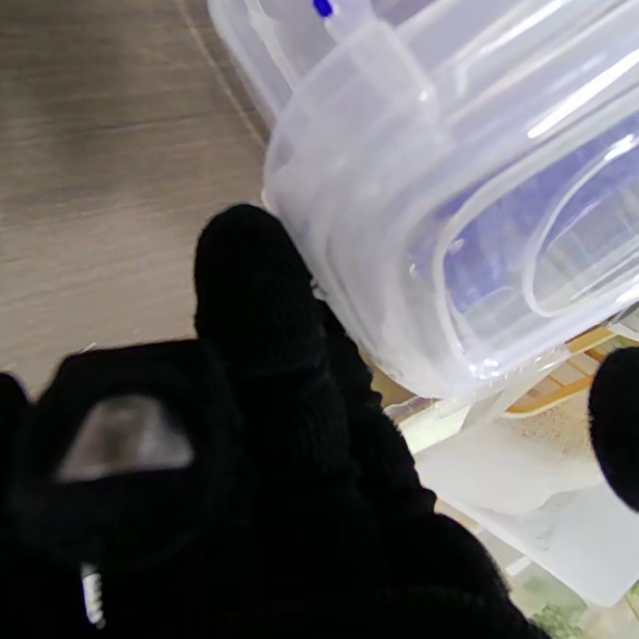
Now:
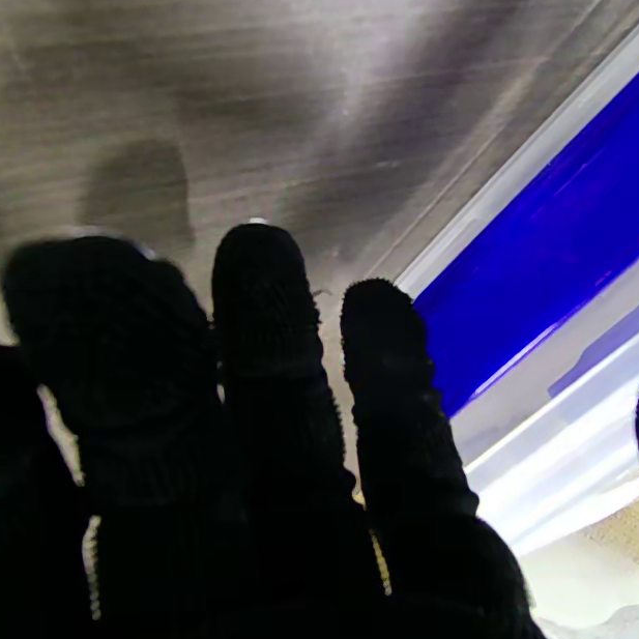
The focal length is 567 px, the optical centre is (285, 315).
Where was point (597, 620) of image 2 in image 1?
[532, 507]
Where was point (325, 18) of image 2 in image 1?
out of view
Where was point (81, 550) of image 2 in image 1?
on the gripper
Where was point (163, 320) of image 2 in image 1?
on the gripper
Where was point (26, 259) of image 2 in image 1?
on the gripper
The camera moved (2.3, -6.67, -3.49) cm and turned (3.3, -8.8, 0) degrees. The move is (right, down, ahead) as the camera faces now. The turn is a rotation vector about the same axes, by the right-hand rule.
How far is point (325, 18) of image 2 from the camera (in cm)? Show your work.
Match in image 1: out of view, so can't triangulate
Depth ≈ 10.0 cm
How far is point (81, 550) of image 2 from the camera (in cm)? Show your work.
Match in image 1: it moves with the camera, so can't triangulate
Depth ≈ 7.0 cm
